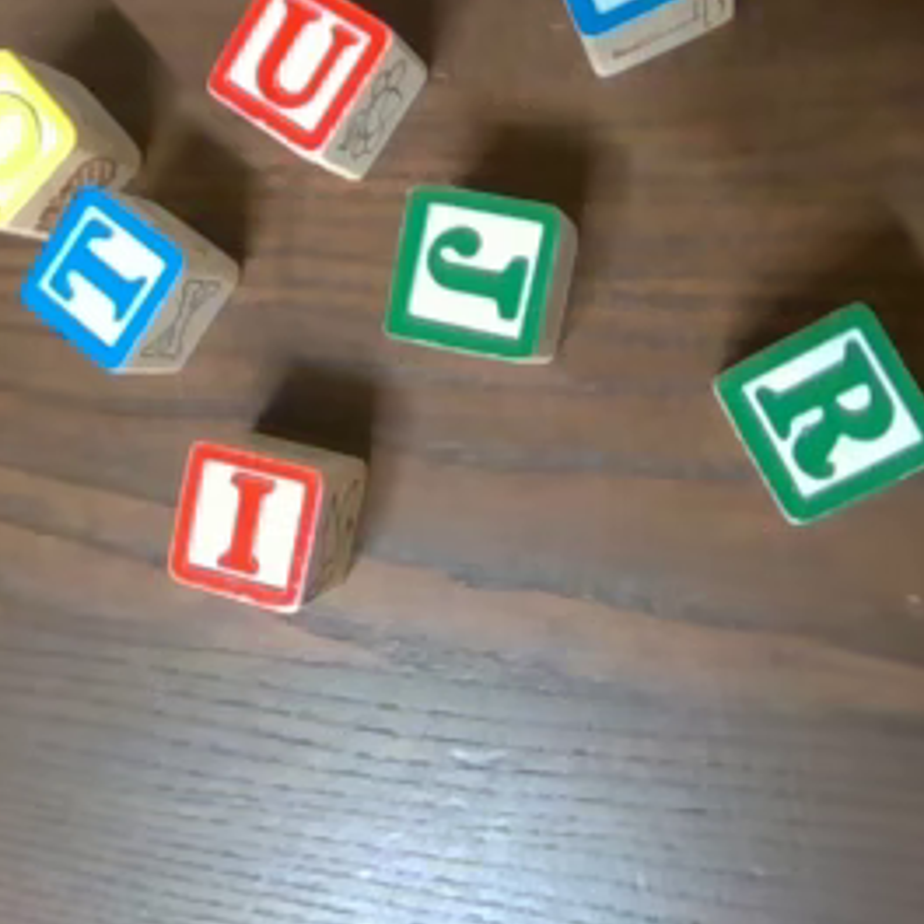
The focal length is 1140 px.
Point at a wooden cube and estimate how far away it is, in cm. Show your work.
Pixel: (274, 491)
Edges: (252, 602), (284, 441)
Span in pixels = sqrt((284 - 252)**2 + (602 - 441)**2) = 164 px
Physical span ~ 3.3 cm
Distance = focal length * physical span / span in pixels = 1140 * 3.3 / 164 = 22.9 cm
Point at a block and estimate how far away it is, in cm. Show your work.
Pixel: (320, 78)
Edges: (241, 25), (398, 124)
Span in pixels = sqrt((398 - 241)**2 + (124 - 25)**2) = 186 px
Physical span ~ 3.9 cm
Distance = focal length * physical span / span in pixels = 1140 * 3.9 / 186 = 23.9 cm
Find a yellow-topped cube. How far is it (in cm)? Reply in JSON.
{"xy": [26, 138], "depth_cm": 24.7}
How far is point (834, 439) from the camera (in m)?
0.198
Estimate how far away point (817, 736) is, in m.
0.227
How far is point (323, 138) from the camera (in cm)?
22.6
